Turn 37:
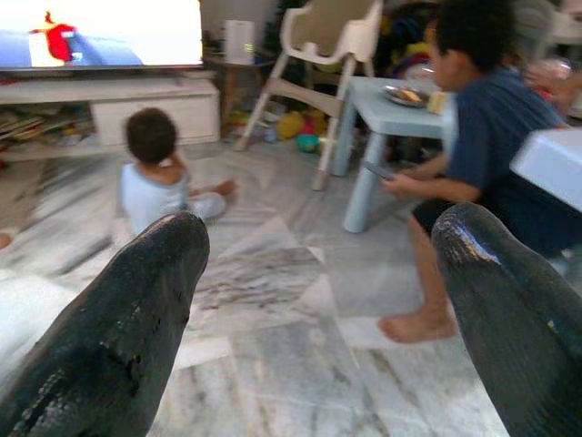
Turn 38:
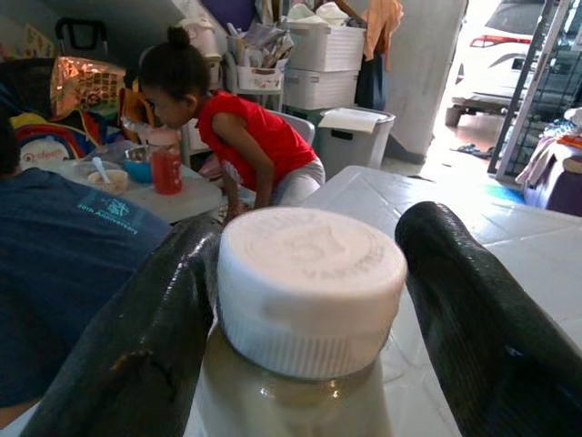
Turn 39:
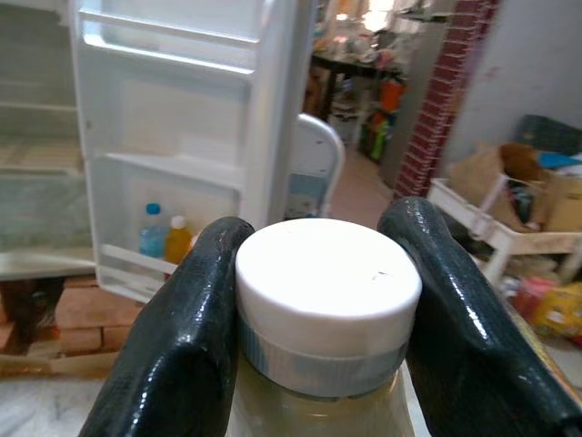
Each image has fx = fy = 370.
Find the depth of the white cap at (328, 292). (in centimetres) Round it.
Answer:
6cm
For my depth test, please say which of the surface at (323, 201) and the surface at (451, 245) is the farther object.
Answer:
the surface at (323, 201)
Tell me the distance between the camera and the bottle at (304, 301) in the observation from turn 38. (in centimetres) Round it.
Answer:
6cm
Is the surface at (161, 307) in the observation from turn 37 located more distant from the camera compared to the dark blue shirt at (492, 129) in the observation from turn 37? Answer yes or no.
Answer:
no
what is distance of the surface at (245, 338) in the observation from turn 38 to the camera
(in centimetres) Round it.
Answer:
7cm
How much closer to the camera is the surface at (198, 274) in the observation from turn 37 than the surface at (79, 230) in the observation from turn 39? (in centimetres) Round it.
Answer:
76cm
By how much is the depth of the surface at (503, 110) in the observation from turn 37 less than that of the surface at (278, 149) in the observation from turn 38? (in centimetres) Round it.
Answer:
19cm
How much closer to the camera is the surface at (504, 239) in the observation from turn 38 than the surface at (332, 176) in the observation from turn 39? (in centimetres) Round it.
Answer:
49cm
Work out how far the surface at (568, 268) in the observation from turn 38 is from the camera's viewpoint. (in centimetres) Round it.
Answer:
36cm
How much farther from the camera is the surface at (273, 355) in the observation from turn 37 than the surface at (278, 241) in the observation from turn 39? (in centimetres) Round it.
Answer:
88cm
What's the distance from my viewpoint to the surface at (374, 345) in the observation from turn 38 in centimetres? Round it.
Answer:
7cm
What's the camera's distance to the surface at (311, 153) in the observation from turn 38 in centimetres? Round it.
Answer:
102cm
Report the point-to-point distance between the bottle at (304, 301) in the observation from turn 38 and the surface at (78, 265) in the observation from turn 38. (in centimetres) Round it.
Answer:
53cm
